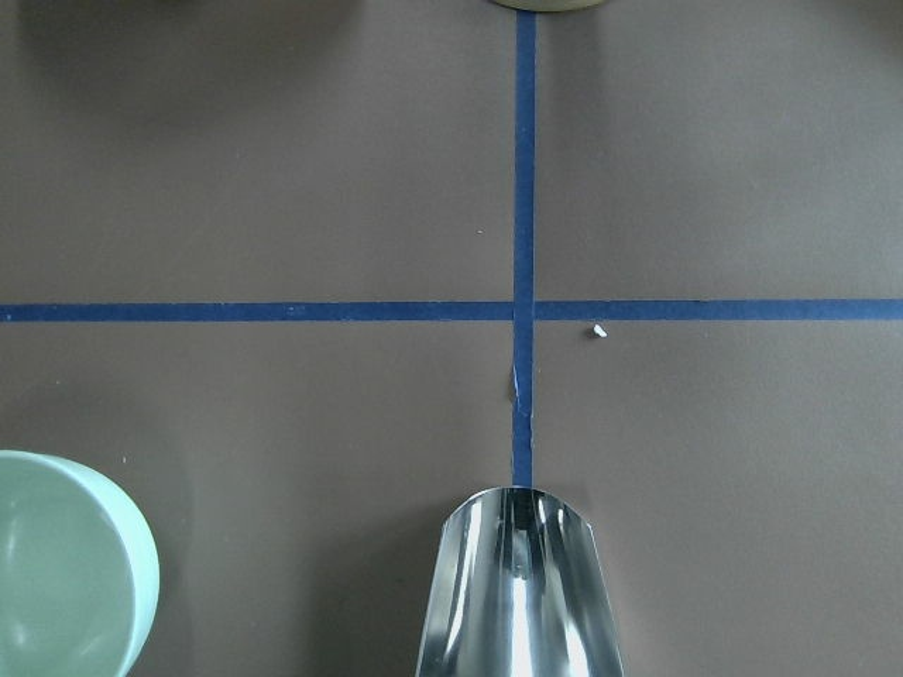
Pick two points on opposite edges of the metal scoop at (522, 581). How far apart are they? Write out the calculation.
Physical size ≈ 8.3 cm
Edge pixels: (433, 581), (603, 581)
Size in the image = 603 - 433 = 170 px
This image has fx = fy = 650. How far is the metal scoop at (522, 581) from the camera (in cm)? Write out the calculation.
Depth = focal length * physical size / size in the image = 650 * 8.3 / 170 = 31.7 cm
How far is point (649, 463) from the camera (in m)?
0.327
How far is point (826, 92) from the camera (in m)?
0.328
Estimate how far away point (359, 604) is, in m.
0.338
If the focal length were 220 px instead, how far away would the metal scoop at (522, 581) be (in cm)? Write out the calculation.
Depth = focal length * physical size / size in the image = 220 * 8.3 / 170 = 10.7 cm
